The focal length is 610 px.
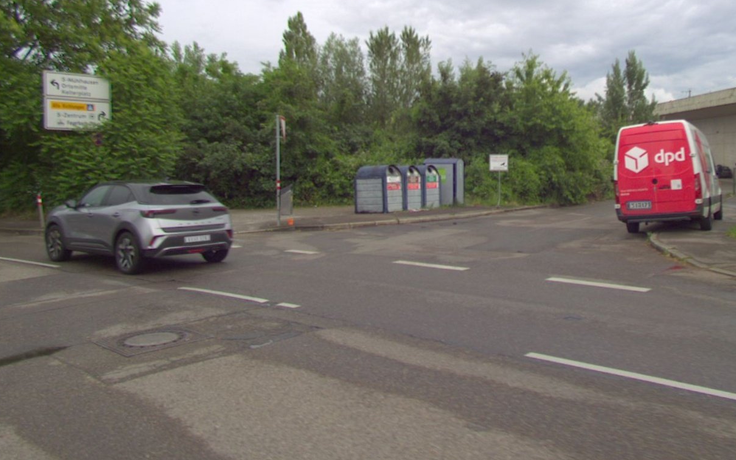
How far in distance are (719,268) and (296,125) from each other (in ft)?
71.0

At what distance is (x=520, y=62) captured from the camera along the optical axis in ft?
96.0

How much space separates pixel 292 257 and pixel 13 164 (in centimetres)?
1527

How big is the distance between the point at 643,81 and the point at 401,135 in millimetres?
20845

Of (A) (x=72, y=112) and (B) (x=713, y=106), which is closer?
(A) (x=72, y=112)

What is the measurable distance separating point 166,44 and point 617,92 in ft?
103

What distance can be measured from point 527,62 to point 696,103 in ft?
189

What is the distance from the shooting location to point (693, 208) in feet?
41.7

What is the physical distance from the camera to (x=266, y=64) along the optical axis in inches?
1489

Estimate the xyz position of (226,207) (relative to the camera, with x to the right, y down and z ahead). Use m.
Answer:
(-2.20, -0.36, 9.88)

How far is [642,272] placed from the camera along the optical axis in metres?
9.10

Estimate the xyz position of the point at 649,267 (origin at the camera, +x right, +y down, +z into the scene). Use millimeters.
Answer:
(4515, 598, 9371)

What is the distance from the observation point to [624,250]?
11.3 meters

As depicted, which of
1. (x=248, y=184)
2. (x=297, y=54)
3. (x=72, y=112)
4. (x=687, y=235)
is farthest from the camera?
(x=297, y=54)

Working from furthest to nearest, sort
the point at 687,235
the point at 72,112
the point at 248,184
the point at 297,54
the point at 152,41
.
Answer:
the point at 297,54, the point at 248,184, the point at 152,41, the point at 72,112, the point at 687,235

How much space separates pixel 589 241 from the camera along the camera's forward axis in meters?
13.3

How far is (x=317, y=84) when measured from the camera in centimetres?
3075

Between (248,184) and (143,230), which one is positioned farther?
(248,184)

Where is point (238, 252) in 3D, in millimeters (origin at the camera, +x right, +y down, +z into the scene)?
(-2017, 332, 9986)

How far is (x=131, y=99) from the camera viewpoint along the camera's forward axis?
26748mm

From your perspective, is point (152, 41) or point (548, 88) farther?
point (548, 88)

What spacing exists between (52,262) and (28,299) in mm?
4133

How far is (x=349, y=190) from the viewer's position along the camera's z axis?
89.3 ft
